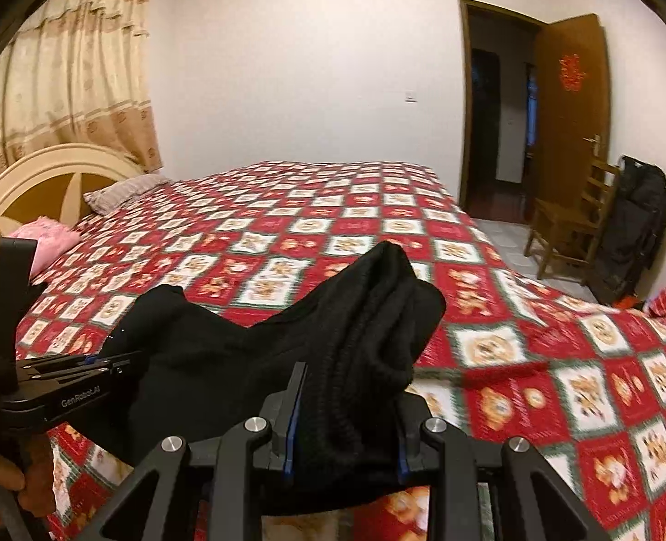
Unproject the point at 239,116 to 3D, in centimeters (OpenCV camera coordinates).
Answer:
(-75.3, -126.1, 195.0)

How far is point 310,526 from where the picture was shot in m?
0.135

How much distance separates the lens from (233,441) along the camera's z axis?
0.210 feet

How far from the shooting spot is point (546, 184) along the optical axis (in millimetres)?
1874

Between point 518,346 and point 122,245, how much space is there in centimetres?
96.2

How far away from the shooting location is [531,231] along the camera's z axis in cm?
160.4

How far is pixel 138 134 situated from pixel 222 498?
2.384 metres

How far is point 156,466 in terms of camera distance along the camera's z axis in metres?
0.050

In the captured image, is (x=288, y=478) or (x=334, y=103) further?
(x=334, y=103)

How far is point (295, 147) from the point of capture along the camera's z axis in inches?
82.62

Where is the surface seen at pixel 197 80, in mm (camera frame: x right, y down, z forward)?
(-1117, -1601, 1751)

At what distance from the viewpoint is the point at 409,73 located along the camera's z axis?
1.774 metres

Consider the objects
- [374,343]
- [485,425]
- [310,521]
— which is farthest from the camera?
[485,425]

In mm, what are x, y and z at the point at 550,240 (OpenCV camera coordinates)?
(1308, -217, 1331)

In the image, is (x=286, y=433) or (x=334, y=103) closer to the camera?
(x=286, y=433)

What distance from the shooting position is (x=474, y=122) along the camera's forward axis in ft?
10.050

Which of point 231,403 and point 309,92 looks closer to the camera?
point 231,403

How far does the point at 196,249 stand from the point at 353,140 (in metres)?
1.867

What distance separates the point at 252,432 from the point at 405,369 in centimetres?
5.9

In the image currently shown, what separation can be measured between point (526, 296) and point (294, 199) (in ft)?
2.159

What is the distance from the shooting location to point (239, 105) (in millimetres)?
1907

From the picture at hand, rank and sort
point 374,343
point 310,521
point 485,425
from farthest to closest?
point 485,425
point 310,521
point 374,343

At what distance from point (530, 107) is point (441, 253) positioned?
13.816 ft
